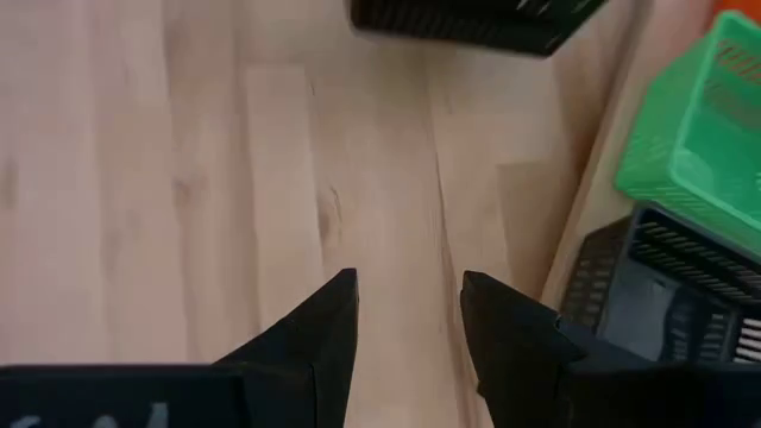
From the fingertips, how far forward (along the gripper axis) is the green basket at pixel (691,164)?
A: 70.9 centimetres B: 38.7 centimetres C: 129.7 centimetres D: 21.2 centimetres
D
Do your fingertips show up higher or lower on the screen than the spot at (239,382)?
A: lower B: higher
B
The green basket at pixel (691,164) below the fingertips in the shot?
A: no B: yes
A
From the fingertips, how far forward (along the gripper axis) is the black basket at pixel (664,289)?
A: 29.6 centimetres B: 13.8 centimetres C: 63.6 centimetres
B
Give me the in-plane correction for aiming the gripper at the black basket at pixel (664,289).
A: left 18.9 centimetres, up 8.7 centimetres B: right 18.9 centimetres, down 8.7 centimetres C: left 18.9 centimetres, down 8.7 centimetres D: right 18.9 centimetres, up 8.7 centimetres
B
